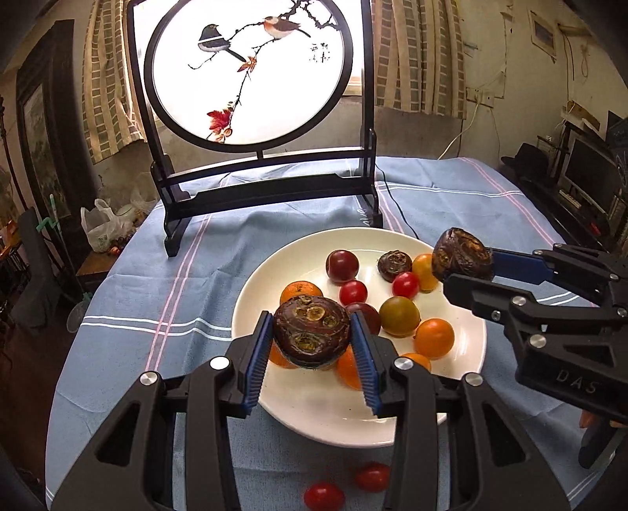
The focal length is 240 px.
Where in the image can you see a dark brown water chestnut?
(311, 332)

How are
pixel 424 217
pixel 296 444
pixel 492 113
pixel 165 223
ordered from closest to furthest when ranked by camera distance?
1. pixel 296 444
2. pixel 165 223
3. pixel 424 217
4. pixel 492 113

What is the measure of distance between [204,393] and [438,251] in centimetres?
13.3

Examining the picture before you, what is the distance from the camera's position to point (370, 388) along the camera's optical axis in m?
0.074

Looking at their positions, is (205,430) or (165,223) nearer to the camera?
(205,430)

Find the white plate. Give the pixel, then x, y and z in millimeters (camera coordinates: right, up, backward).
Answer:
[314,409], at (3, -127, -175)

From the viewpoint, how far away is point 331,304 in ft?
0.395

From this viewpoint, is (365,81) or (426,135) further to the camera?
(426,135)

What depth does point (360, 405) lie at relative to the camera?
17.6 cm

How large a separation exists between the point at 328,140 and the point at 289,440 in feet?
3.455

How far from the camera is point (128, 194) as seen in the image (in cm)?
101.1

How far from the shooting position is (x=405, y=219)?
0.379 meters

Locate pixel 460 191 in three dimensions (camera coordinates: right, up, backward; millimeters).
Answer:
(329, 147, -444)

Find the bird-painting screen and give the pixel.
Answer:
[251,71]

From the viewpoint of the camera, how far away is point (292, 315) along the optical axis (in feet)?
0.372

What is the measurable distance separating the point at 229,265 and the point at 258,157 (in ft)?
0.552

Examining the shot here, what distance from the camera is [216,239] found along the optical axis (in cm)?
36.3

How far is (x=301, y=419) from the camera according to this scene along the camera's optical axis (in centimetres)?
15.6

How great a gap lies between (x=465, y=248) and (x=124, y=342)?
358mm

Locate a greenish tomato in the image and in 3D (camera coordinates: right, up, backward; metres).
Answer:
[399,317], at (0.082, -0.054, -0.208)

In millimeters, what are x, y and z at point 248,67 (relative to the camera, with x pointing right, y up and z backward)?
(-85, 260, -245)
